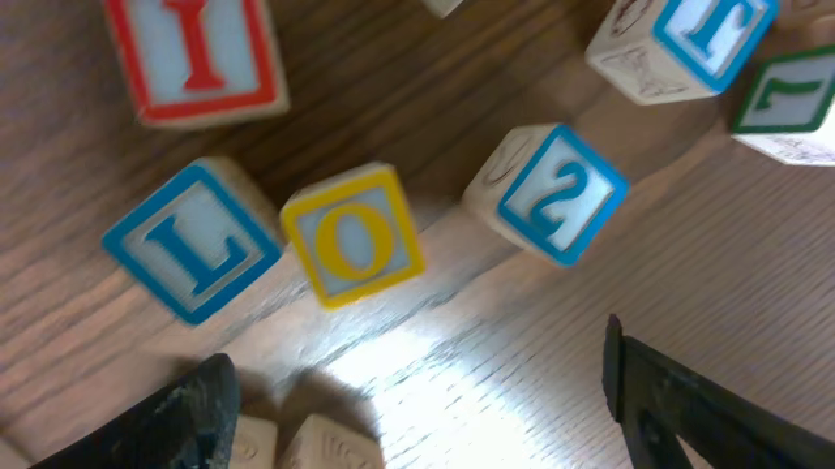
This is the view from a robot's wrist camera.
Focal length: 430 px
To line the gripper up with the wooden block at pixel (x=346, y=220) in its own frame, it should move 0.016 m left and 0.031 m up.
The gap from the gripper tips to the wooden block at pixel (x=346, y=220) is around 0.042 m.
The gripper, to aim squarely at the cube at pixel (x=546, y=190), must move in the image up.
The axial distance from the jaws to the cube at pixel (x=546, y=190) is 0.036 m.
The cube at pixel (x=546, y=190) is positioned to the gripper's right.
